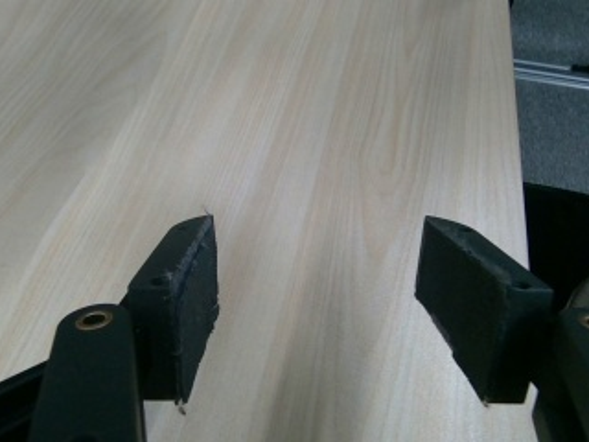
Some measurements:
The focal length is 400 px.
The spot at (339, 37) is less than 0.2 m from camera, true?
No.

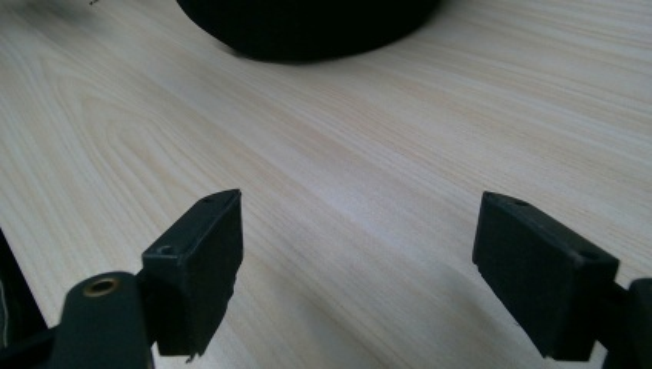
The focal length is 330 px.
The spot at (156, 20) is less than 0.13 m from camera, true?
No.

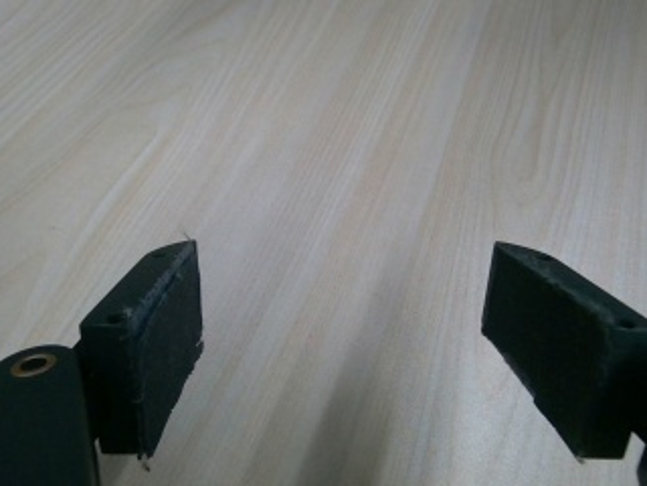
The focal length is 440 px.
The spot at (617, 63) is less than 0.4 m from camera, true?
Yes.

